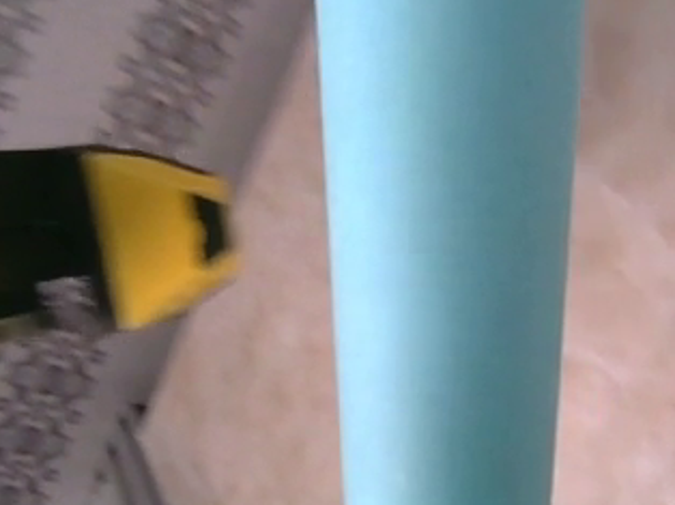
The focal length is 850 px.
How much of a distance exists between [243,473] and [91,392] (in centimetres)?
25.0

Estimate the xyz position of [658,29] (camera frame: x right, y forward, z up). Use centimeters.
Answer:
(13.6, 35.4, 9.5)

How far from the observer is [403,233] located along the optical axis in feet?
0.146

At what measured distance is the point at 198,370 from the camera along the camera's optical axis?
2.152ft

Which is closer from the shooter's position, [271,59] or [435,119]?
[435,119]

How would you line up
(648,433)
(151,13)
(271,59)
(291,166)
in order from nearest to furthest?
(648,433) < (291,166) < (151,13) < (271,59)

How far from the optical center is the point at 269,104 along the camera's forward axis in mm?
722

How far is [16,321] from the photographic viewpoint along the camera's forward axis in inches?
11.40

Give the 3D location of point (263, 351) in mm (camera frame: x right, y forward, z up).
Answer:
(-49, 575, -67)

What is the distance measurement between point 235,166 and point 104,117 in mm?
109

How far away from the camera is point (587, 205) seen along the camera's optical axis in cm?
35.8

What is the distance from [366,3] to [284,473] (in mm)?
482

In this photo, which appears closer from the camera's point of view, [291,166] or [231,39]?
[291,166]

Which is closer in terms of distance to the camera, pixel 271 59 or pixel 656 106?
pixel 656 106

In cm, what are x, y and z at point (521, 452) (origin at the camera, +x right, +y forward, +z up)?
(1.0, 4.6, -1.1)

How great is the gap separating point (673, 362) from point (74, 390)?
568 millimetres

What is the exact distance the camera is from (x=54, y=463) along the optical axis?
2.479 feet

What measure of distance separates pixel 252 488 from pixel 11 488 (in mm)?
318

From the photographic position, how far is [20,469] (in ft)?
2.444

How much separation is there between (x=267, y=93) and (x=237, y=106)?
0.089 ft

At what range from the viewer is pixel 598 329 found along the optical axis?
33.1 centimetres

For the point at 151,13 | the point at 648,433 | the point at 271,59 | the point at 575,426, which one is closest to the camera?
the point at 648,433

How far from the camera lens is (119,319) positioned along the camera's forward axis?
28.7 cm
